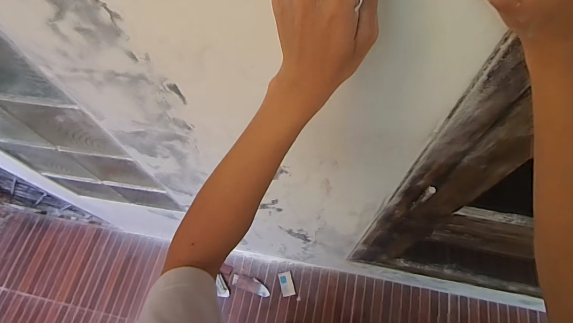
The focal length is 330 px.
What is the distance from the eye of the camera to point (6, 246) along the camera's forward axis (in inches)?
60.46

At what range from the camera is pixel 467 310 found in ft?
4.316

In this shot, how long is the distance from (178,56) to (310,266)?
1220mm

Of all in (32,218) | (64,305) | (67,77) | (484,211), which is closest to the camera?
(67,77)

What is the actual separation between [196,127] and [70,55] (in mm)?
195

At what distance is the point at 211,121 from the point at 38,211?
1.514 meters

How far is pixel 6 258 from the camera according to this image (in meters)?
1.516

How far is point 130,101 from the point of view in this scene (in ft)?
1.666

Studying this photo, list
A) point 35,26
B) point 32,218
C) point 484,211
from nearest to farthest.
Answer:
point 35,26, point 484,211, point 32,218

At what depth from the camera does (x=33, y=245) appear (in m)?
1.547

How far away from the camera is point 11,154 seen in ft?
2.712

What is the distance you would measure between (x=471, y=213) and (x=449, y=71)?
410 millimetres

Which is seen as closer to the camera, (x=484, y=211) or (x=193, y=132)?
(x=193, y=132)

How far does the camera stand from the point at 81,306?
143.8cm

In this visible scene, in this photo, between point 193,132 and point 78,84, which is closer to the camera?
point 78,84

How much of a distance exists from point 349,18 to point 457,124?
23.8cm

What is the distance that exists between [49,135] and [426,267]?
44.93 inches

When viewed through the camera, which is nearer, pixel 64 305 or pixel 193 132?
pixel 193 132

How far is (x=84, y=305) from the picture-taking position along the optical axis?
144.7 cm

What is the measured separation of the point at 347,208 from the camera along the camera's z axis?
740 mm

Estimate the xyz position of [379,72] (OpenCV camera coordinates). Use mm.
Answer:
(97, -92, 340)

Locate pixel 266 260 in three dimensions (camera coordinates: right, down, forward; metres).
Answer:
(-0.089, 0.442, 1.456)

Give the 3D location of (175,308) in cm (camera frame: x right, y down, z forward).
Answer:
(-9.7, 12.9, 28.6)
